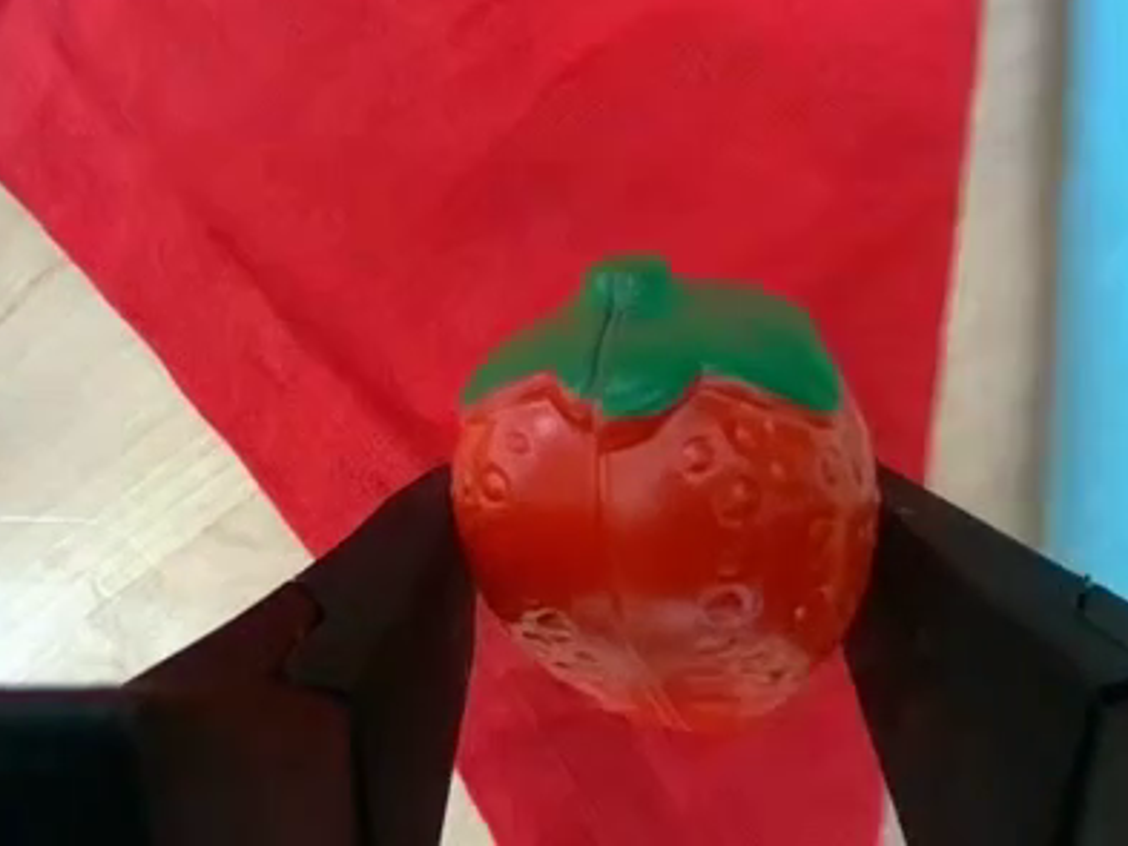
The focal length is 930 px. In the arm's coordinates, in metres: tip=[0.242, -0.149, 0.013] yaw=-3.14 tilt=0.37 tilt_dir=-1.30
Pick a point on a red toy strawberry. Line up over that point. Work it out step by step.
Red toy strawberry: pixel (664, 529)
Going straight down, the gripper lands at: (628, 502)
Offset right in the image ≈ 0.004 m
Offset up in the image ≈ 0.004 m
Image right, in the arm's axes = (cos(yaw), sin(yaw)) = (cos(-3.14), sin(-3.14)) = (-1.000, -0.002)
Image up, in the arm's axes = (-sin(yaw), cos(yaw)) = (0.002, -1.000)
Move = offset right · image right + offset up · image up = 0.004 · (-1.000, -0.002) + 0.004 · (0.002, -1.000) = (-0.004, -0.004) m
Goal = tip + move = (0.242, -0.149) + (-0.004, -0.004) = (0.238, -0.153) m
Length of the move = √((-0.004)² + (-0.004)²) = 0.006 m
Lined up before the move (within 0.02 m)? 0.006 < 0.02, so yes
